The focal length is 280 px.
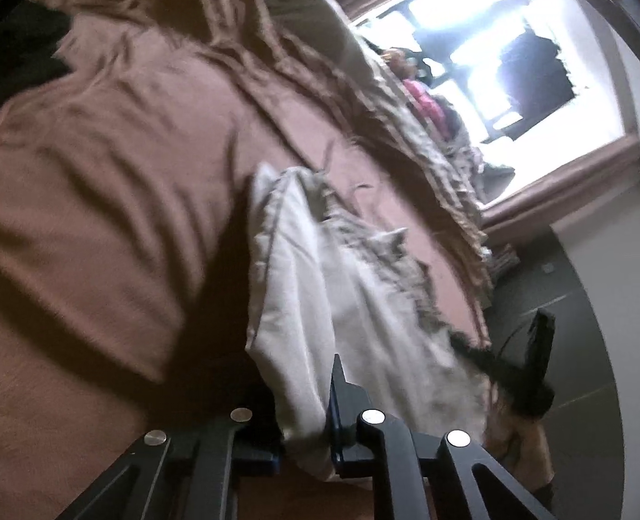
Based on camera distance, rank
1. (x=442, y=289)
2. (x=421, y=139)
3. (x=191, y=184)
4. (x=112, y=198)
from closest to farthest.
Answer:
(x=112, y=198), (x=191, y=184), (x=442, y=289), (x=421, y=139)

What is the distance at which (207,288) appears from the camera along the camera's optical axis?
19.6cm

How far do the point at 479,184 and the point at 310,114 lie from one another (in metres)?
1.903

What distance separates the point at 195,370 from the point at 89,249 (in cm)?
10.7

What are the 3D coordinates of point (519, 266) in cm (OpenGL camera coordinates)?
(155.5, -0.5, -179.3)

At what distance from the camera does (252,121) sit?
37.3 cm

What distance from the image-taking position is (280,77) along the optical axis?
53.9 cm

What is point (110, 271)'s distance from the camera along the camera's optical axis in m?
0.142

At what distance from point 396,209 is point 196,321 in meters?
0.595

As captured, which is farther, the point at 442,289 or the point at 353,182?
the point at 442,289

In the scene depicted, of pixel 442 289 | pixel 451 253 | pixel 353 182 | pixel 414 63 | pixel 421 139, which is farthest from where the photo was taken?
pixel 414 63

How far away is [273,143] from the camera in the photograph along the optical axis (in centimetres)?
38.7

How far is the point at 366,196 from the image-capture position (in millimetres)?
565

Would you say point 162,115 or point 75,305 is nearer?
point 75,305

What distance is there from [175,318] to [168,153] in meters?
0.158

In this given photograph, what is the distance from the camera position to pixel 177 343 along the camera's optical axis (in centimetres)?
15.7

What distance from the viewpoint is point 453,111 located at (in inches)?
61.14

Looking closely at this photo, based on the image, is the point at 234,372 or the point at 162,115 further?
the point at 162,115

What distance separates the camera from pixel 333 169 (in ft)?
1.652

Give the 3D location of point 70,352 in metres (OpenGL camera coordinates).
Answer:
(-0.135, -0.046, -0.101)

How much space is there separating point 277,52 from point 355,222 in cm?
48.6

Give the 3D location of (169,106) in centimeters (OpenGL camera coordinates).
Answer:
(-16.6, 18.1, -25.4)

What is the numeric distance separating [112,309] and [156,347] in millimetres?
37
